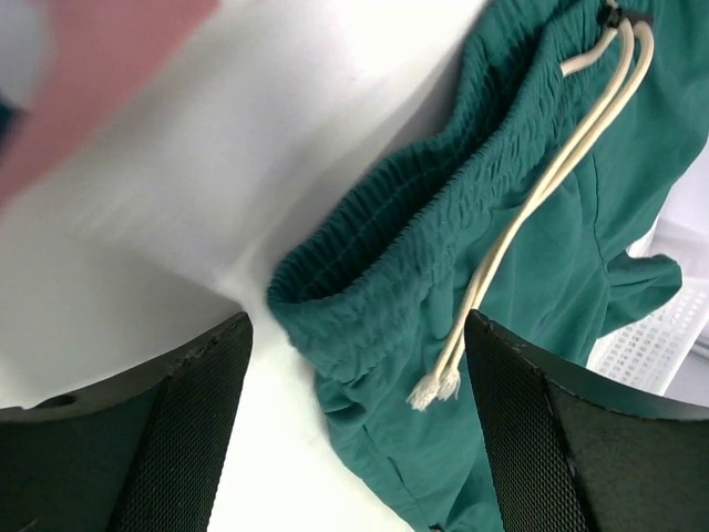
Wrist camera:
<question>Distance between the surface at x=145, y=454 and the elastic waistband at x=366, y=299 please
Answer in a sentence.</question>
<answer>distance from the surface at x=145, y=454 to the elastic waistband at x=366, y=299 is roughly 8.0 centimetres</answer>
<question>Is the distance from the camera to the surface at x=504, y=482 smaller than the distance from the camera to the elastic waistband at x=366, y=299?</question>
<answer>yes</answer>
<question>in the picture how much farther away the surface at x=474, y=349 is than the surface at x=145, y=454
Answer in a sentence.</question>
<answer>Seen from the camera, the surface at x=474, y=349 lies further off than the surface at x=145, y=454 by about 5.6 centimetres.</answer>
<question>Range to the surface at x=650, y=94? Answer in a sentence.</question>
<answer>Measured from the camera, the surface at x=650, y=94 is 26.5 centimetres away.</answer>
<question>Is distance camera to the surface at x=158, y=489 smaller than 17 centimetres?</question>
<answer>yes</answer>
